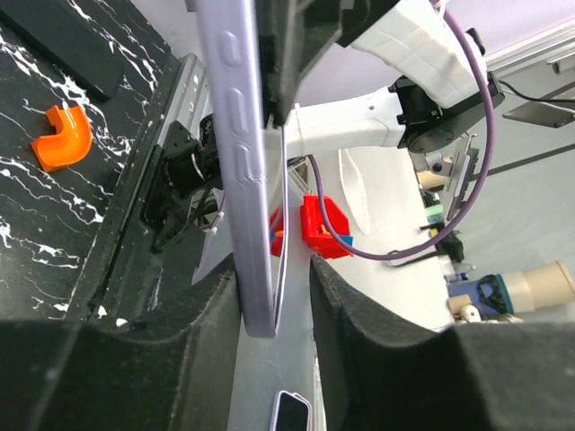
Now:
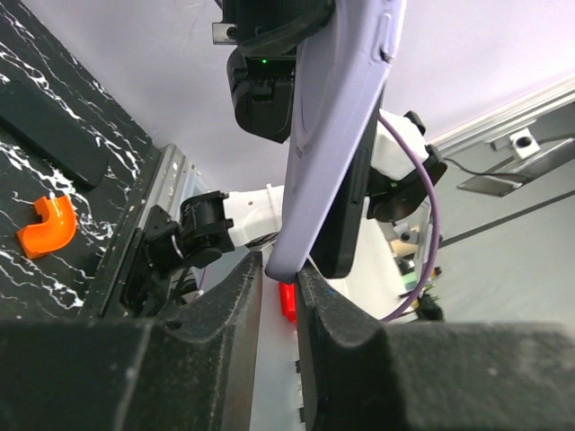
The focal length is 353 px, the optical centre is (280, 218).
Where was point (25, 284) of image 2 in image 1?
[44, 197]
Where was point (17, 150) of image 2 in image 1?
[23, 52]
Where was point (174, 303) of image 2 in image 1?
[196, 223]
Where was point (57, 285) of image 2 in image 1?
[75, 200]
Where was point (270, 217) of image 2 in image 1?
[297, 141]
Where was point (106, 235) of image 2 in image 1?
[124, 151]
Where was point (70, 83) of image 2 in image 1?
out of view
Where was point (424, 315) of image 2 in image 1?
[443, 248]
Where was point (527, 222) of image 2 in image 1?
[570, 159]
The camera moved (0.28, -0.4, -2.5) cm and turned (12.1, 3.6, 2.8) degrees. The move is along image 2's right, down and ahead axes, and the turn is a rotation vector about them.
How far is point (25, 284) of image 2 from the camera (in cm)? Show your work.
In image 1: (44, 197)
Lens distortion: small
Without the rotation = (44, 197) rotated by (-12.1, -3.6, -2.8) degrees = (8, 286)
Shift in x = 8 - 25 = -17 px
Pixels from centre = 8 - 280 = -272 px
Depth = (focal length * move right - pixels from centre * move ahead) / shift = (353 * 0.28 - (-272) * (-2.5)) / (-17) = (98.84 - 680) / (-17) = -581.16 / (-17) = 34.2 cm
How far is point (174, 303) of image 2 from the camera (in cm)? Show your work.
In image 1: (196, 223)
Lens distortion: small
Without the rotation = (196, 223) rotated by (-12.1, -3.6, -2.8) degrees = (172, 305)
Shift in x = 172 - 174 = -2 px, too small to triangulate
Depth: about 53.5 cm
